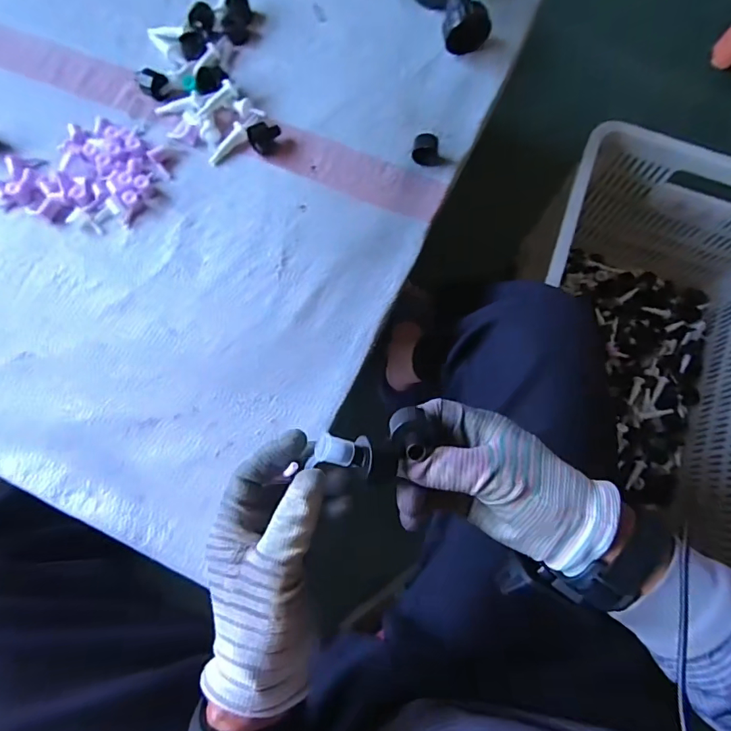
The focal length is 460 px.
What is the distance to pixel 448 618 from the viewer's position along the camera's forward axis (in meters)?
0.44

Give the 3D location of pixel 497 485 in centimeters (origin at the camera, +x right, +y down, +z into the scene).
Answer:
(8.0, 7.3, 28.2)

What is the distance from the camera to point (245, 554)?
0.28m

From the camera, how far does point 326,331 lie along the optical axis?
0.50 meters

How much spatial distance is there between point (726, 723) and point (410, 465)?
26.6 cm

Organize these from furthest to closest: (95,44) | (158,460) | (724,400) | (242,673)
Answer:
(724,400) > (95,44) > (158,460) > (242,673)

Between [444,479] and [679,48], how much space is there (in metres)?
1.68

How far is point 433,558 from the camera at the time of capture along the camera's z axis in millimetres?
484

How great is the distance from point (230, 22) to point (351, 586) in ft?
2.88

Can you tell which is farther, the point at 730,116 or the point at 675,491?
the point at 730,116

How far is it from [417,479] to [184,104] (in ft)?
1.74

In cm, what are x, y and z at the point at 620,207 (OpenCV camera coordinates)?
(47.2, -29.2, 85.9)

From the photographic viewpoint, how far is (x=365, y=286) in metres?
0.51

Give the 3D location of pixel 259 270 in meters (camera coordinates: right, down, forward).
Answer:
(-0.117, -0.105, 0.513)

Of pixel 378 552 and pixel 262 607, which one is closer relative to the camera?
pixel 262 607

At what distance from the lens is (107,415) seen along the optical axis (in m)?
0.47

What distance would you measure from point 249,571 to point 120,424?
0.27 metres

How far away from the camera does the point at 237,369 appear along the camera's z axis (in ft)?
1.59

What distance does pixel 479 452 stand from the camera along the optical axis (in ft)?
0.97

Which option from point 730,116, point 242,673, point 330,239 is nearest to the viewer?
point 242,673

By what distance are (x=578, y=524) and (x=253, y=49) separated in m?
0.65

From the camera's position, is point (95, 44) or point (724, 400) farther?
point (724, 400)

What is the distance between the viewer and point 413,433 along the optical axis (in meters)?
0.30
